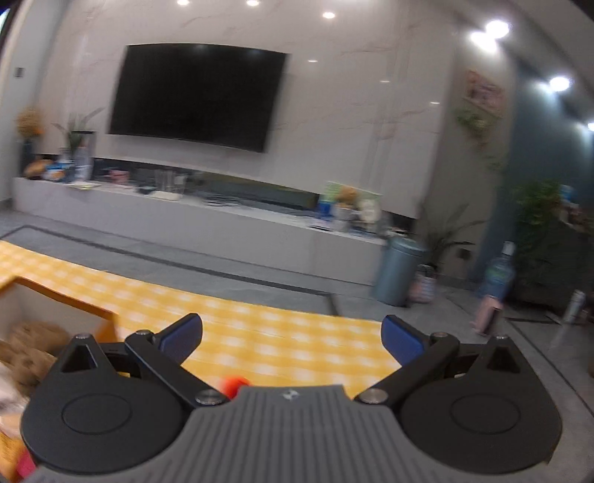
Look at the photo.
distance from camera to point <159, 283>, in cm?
Around 120.6 cm.
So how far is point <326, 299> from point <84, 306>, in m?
I get 1.265 m.
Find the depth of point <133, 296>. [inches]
I'd estimate 18.9 in.
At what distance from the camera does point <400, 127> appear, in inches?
The camera is 63.1 in from point <400, 127>.
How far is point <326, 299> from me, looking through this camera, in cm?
The depth is 144.4 cm.
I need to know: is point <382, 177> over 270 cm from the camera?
No.
